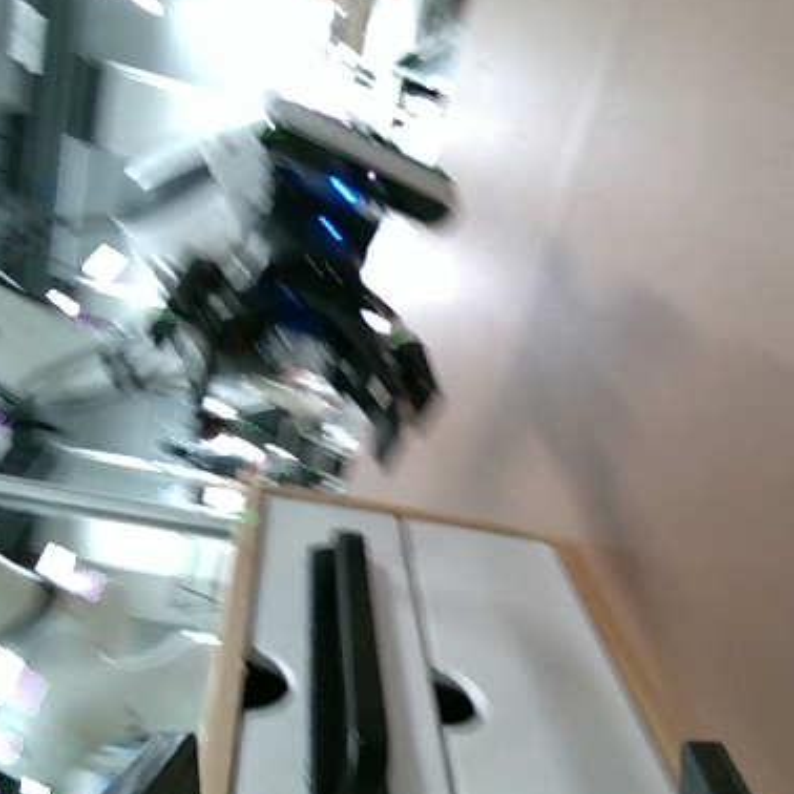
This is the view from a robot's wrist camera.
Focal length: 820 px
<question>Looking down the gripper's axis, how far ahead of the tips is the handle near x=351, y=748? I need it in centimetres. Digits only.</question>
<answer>9.6</answer>
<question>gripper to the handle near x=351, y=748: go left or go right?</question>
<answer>left</answer>
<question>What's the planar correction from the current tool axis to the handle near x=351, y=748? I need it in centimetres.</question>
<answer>3.6 to the left; 4.6 down</answer>
